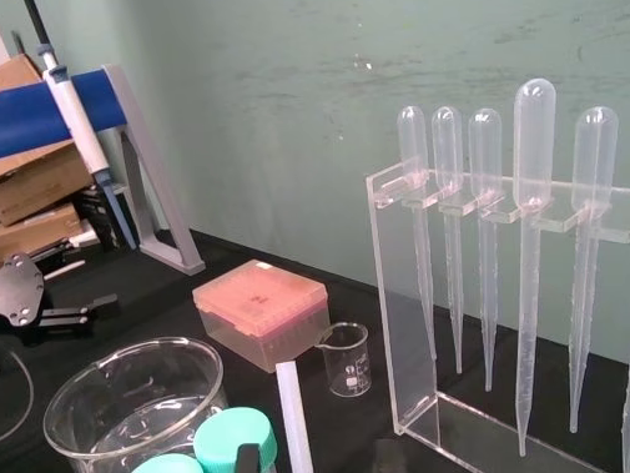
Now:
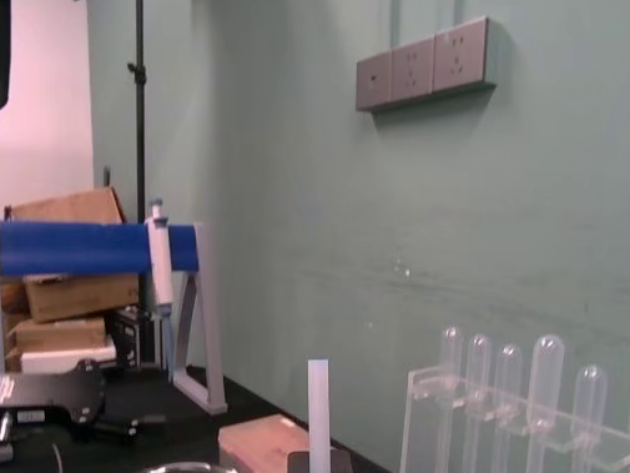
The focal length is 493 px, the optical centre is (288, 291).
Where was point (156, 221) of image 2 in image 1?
[53, 74]
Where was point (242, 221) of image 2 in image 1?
[177, 55]
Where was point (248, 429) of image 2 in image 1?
[223, 284]
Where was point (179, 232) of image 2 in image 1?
[87, 81]
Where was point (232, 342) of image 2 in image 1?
[207, 194]
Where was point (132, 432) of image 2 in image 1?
[84, 320]
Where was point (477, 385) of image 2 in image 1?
[449, 173]
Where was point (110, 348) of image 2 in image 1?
[89, 232]
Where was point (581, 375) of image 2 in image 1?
[582, 123]
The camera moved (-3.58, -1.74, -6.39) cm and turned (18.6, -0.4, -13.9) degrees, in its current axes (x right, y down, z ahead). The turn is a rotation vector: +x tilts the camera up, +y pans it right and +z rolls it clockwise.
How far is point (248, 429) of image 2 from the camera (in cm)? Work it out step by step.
In image 1: (223, 284)
Lens distortion: small
Without the rotation = (223, 284) rotated by (-18.6, 0.4, 13.9) degrees = (207, 431)
Parallax in x = 207 - 248 = -41 px
Pixels from centre = 207 - 288 = -81 px
Depth = (focal length · move right - pixels from centre · move ahead) / parallax = (493 · (-3.58) - (-81) · (-6.39)) / (-41) = (-1764.94 - 517.59) / (-41) = -2282.53 / (-41) = 55.7 cm
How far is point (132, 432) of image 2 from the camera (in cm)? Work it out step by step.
In image 1: (84, 320)
Lens distortion: small
Without the rotation = (84, 320) rotated by (-18.6, 0.4, 13.9) degrees = (55, 433)
Parallax in x = 55 - 132 = -77 px
Pixels from centre = 55 - 288 = -233 px
Depth = (focal length · move right - pixels from centre · move ahead) / parallax = (493 · (-3.58) - (-233) · (-6.39)) / (-77) = (-1764.94 - 1488.87) / (-77) = -3253.81 / (-77) = 42.3 cm
